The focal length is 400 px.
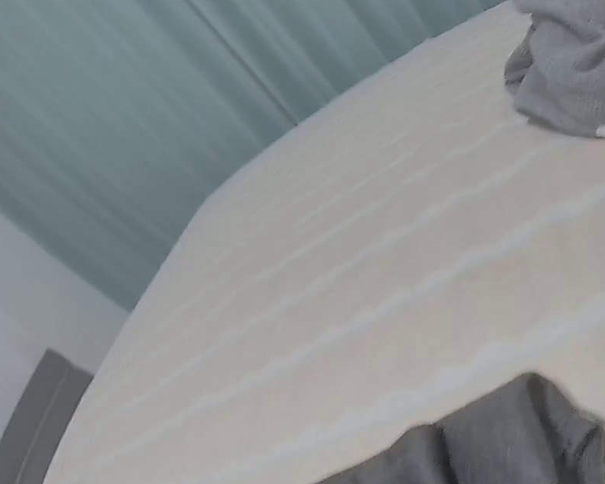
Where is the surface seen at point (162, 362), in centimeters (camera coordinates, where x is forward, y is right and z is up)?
(53.6, -19.3, -14.9)

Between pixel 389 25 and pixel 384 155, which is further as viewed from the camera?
pixel 389 25

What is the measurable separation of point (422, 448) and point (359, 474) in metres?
0.04

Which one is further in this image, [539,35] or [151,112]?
[151,112]

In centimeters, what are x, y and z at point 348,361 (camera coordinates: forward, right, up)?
(23.7, 2.6, -7.1)

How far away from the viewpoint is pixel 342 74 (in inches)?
56.47

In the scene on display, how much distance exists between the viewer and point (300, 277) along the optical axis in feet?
1.24

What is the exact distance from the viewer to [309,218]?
1.610 feet

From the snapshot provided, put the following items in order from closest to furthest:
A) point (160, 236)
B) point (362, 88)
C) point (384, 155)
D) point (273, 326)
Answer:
point (273, 326) < point (384, 155) < point (362, 88) < point (160, 236)

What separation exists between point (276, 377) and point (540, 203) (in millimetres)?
215

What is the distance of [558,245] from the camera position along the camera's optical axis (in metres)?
0.18

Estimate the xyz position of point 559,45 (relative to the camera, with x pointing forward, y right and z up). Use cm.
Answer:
(23.6, 15.9, 14.8)

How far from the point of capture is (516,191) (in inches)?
9.45

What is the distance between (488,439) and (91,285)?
2.70m

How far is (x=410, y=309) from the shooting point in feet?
0.75

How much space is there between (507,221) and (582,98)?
0.318 ft

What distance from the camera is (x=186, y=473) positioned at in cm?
29.3

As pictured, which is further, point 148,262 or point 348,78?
point 148,262

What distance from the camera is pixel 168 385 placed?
0.45m

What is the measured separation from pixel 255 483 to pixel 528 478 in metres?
0.17

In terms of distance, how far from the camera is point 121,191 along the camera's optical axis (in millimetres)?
1988

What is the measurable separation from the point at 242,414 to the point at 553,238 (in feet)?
0.80

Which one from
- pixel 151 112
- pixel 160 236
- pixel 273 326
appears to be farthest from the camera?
pixel 160 236
